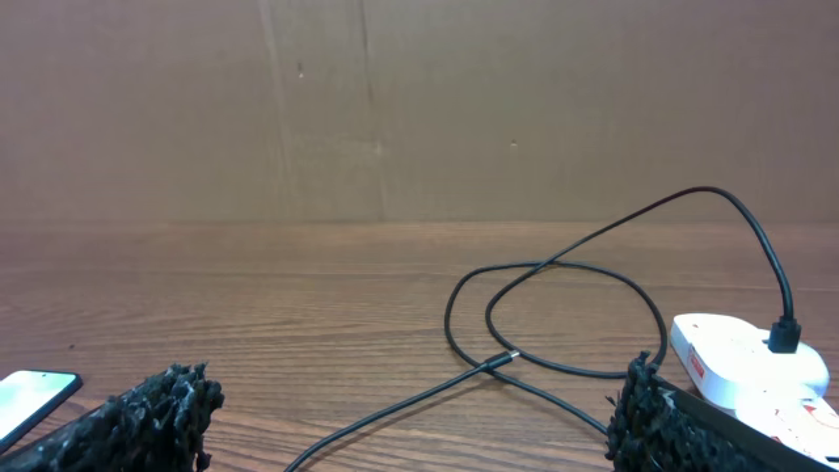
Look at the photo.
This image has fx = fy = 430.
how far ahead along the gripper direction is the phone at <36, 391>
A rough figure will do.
around 20 centimetres
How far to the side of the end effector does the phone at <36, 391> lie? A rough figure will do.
left 33 centimetres
